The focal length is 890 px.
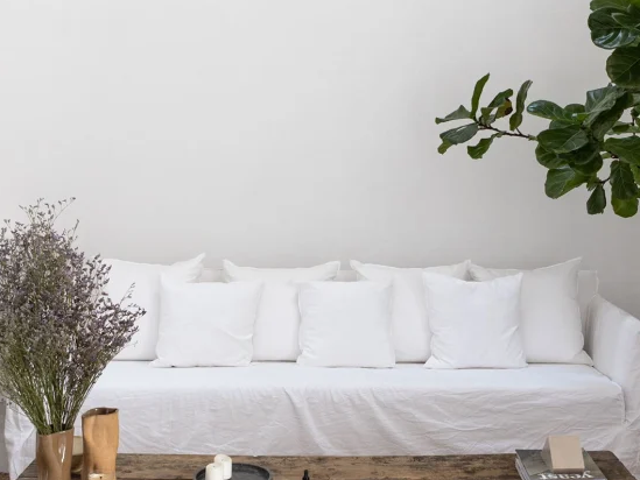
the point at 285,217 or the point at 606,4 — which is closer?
the point at 606,4

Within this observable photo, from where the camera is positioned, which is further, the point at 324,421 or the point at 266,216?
the point at 266,216

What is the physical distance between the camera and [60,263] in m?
2.35

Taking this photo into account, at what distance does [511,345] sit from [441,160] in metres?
1.27

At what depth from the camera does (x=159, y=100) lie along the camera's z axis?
515 cm

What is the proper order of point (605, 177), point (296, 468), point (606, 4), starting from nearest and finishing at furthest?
point (296, 468), point (606, 4), point (605, 177)

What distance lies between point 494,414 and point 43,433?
7.17 ft

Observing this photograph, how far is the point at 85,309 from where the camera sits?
2388 millimetres

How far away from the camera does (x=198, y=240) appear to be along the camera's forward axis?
520 cm

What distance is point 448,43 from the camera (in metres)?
5.07

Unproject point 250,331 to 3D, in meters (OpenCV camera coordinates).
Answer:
(-0.35, 0.46, 4.45)

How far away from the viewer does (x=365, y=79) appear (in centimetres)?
510

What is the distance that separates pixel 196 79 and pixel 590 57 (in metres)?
2.26

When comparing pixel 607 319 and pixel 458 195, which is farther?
pixel 458 195

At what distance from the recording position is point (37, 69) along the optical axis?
5.16 meters

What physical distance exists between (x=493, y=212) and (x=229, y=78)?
5.59 ft

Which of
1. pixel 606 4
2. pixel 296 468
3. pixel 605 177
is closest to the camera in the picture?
pixel 296 468

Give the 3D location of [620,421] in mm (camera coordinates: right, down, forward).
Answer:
(1355, 817, 3973)

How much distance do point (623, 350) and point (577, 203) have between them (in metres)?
1.28

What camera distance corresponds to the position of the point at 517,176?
5101mm

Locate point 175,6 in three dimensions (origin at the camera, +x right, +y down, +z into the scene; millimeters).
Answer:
(-822, -1331, 5113)

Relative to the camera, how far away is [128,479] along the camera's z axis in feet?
9.40

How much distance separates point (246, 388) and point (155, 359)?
66cm
